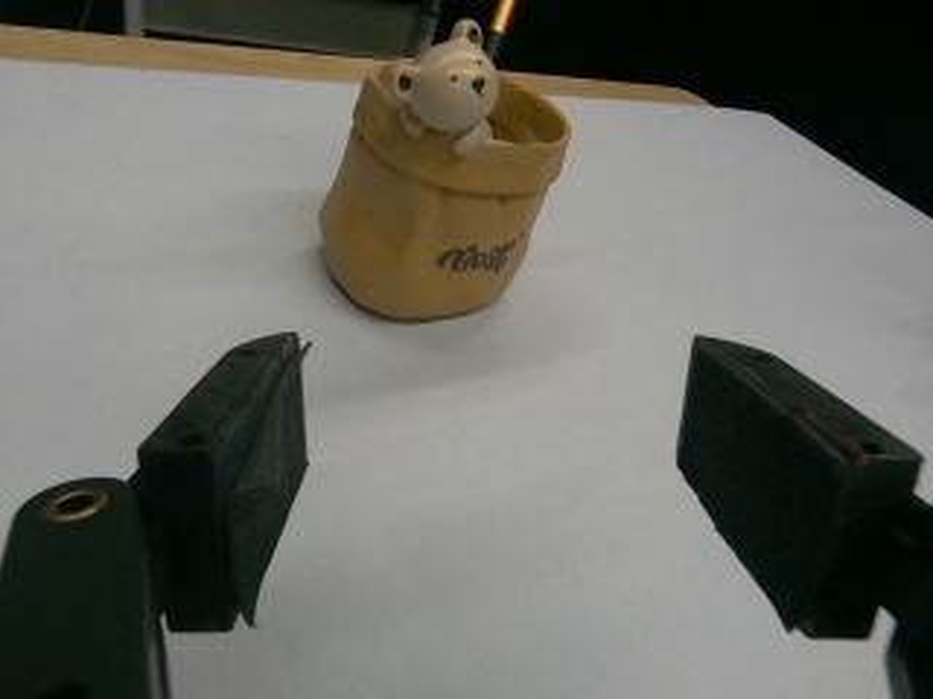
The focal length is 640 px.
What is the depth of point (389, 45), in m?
1.700
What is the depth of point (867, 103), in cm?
79.7
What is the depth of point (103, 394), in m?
0.187
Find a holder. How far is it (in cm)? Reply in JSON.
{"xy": [441, 199], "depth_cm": 21.5}
